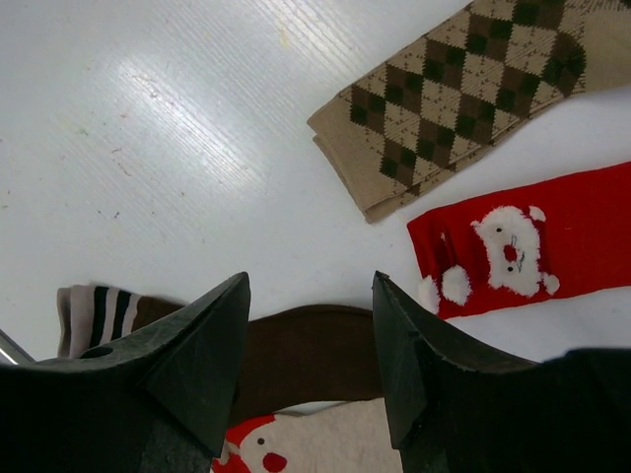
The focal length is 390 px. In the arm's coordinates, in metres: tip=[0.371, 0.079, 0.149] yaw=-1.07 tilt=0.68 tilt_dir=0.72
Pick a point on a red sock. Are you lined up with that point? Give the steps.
Red sock: pixel (546, 240)
Where the gripper would land if lowered vertically: (350, 219)
Offset right in the image ≈ 0.131 m
Offset up in the image ≈ -0.008 m
Image right, in the arm's axes = (cos(yaw), sin(yaw)) = (cos(-1.07), sin(-1.07)) = (0.480, -0.877)
Image up, in the arm's axes = (-sin(yaw), cos(yaw)) = (0.877, 0.480)
Move = offset right × image right + offset up × image up = 0.131 × (0.480, -0.877) + (-0.008) × (0.877, 0.480) = (0.056, -0.119) m
New position = tip + move = (0.371, 0.079) + (0.056, -0.119) = (0.427, -0.040) m
Length of the move = √(0.056² + (-0.119)²) = 0.132 m
Lined up (within 0.02 m)? 0.132 ≥ 0.02, so no
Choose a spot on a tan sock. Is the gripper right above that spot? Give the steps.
Tan sock: pixel (426, 113)
Where the gripper would land if lowered vertically: (350, 219)
Offset right in the image ≈ 0.049 m
Offset up in the image ≈ 0.072 m
Image right, in the arm's axes = (cos(yaw), sin(yaw)) = (cos(-1.07), sin(-1.07)) = (0.480, -0.877)
Image up, in the arm's axes = (-sin(yaw), cos(yaw)) = (0.877, 0.480)
Move = offset right × image right + offset up × image up = 0.049 × (0.480, -0.877) + 0.072 × (0.877, 0.480) = (0.087, -0.008) m
New position = tip + move = (0.371, 0.079) + (0.087, -0.008) = (0.458, 0.071) m
Length of the move = √(0.087² + (-0.008)²) = 0.087 m
Lined up (within 0.02 m)? 0.087 ≥ 0.02, so no
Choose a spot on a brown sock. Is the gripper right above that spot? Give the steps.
Brown sock: pixel (310, 354)
Where the gripper would land if lowered vertically: (350, 219)
Offset right in the image ≈ -0.030 m
Offset up in the image ≈ -0.108 m
Image right, in the arm's axes = (cos(yaw), sin(yaw)) = (cos(-1.07), sin(-1.07)) = (0.480, -0.877)
Image up, in the arm's axes = (-sin(yaw), cos(yaw)) = (0.877, 0.480)
Move = offset right × image right + offset up × image up = -0.030 × (0.480, -0.877) + (-0.108) × (0.877, 0.480) = (-0.109, -0.026) m
New position = tip + move = (0.371, 0.079) + (-0.109, -0.026) = (0.262, 0.053) m
Length of the move = √((-0.109)² + (-0.026)²) = 0.112 m
Lined up (within 0.02 m)? 0.112 ≥ 0.02, so no
